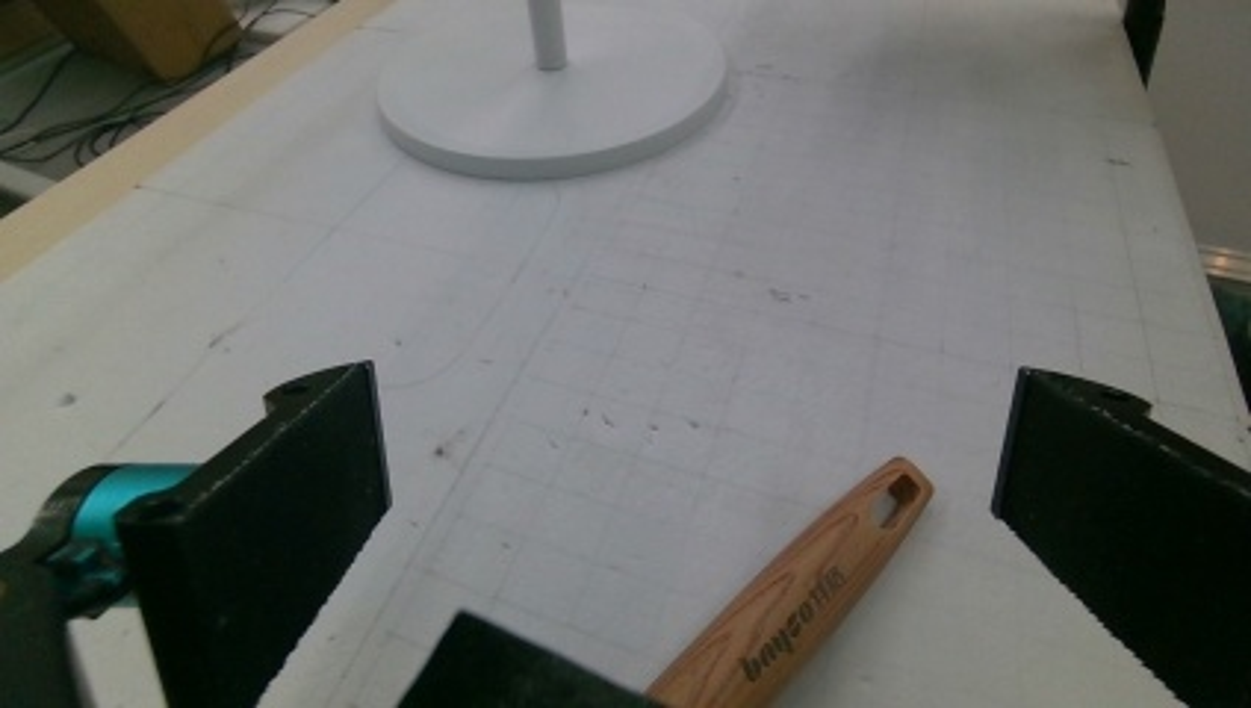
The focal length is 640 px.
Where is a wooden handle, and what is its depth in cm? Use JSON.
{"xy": [771, 626], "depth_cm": 16.0}
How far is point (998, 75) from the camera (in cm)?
37.5
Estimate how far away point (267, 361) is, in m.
0.253
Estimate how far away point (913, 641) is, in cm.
17.5
